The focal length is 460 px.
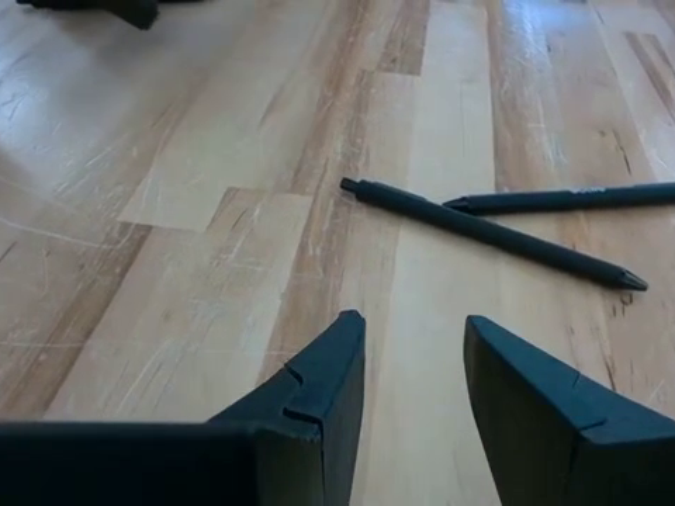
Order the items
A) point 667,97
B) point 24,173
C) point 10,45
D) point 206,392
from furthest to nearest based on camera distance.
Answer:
point 10,45, point 667,97, point 24,173, point 206,392

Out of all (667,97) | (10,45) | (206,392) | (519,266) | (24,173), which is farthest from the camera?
(10,45)

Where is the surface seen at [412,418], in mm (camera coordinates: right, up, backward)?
(27, -59, -160)

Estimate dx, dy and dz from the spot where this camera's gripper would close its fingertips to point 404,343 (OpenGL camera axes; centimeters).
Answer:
(0.8, -1.6, -7.0)

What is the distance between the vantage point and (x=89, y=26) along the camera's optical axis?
34.4cm

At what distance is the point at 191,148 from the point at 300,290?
114mm

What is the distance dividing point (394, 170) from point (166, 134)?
130 millimetres

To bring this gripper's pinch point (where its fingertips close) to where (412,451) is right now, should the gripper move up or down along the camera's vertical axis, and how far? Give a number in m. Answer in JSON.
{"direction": "down", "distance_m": 0.048}

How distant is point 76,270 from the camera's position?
204 mm

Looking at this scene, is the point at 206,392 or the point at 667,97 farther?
the point at 667,97

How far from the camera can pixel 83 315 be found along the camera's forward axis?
0.189m

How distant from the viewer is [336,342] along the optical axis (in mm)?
87

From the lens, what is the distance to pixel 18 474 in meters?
0.036

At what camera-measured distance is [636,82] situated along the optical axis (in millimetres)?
297

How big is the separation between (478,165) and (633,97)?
13.6 cm

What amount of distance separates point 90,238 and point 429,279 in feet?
0.506

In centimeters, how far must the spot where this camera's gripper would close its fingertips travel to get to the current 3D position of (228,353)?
9.3

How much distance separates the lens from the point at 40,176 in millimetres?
242

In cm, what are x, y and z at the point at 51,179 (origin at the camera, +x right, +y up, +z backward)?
(-14.4, 3.7, -24.1)

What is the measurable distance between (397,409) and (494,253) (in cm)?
8.8

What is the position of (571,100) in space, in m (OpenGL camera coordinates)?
(0.151, 0.099, -0.283)

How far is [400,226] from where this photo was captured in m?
0.217

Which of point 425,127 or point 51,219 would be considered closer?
point 51,219

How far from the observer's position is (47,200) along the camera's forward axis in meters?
0.231

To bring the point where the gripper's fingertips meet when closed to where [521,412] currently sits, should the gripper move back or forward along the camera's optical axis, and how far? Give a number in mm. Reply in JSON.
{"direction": "back", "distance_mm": 38}

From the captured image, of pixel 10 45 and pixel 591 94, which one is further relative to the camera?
pixel 10 45
